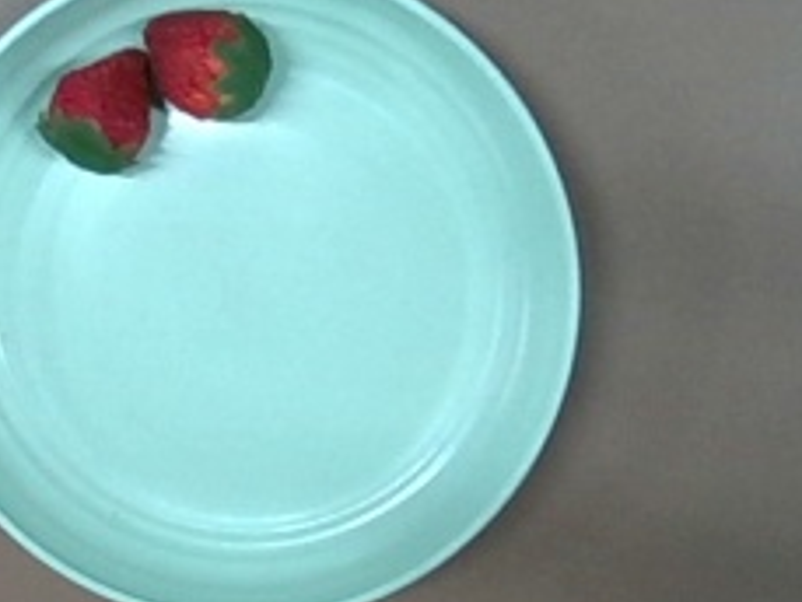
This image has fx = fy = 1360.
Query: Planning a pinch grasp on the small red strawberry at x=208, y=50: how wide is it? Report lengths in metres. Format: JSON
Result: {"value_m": 0.033}
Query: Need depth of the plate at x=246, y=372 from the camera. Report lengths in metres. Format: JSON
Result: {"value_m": 0.418}
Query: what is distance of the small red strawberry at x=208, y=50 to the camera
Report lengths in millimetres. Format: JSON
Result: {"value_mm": 372}
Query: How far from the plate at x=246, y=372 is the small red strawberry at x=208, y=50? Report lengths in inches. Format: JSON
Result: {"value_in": 3.9}
